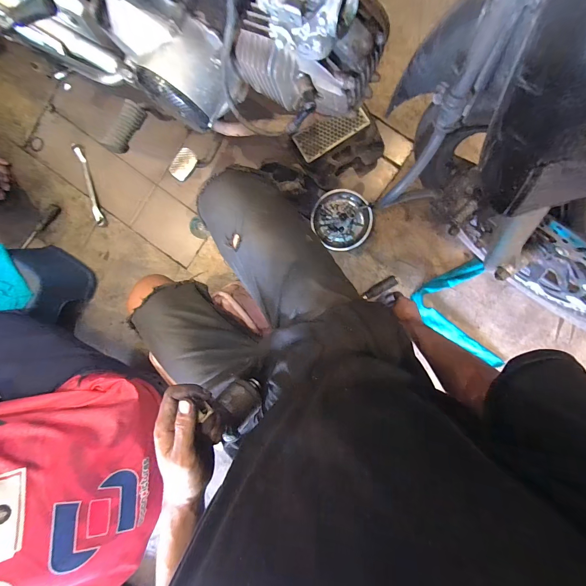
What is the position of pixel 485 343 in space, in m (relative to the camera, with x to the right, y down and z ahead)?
(0.497, 0.131, 0.751)

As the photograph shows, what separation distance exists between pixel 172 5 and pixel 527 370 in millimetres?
612

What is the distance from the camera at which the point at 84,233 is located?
853 mm

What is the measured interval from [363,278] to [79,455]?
681mm

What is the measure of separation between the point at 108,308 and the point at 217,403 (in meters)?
0.63

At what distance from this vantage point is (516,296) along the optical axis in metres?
0.73

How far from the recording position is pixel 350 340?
1.354 ft

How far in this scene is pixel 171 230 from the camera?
83.1 centimetres

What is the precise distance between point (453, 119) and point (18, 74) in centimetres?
119.1

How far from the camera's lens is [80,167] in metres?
0.83

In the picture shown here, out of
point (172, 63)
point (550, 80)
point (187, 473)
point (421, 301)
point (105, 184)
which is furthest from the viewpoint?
point (105, 184)

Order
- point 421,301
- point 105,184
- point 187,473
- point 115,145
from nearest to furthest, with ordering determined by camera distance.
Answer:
point 187,473 < point 115,145 < point 421,301 < point 105,184

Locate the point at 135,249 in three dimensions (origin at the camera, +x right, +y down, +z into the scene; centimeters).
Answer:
(-45.3, -12.4, 83.7)

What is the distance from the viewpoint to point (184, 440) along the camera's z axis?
0.30 meters

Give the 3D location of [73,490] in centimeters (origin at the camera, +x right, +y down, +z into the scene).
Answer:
(-34.6, 31.2, 45.8)

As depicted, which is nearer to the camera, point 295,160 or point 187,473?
point 187,473

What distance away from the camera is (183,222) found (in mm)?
827

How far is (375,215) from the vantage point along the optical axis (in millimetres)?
758

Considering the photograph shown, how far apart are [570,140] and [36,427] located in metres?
0.74

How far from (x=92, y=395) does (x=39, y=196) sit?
2.242 ft

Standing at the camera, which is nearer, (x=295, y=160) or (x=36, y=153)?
(x=295, y=160)

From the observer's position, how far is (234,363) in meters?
0.51

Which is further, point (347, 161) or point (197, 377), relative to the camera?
point (347, 161)
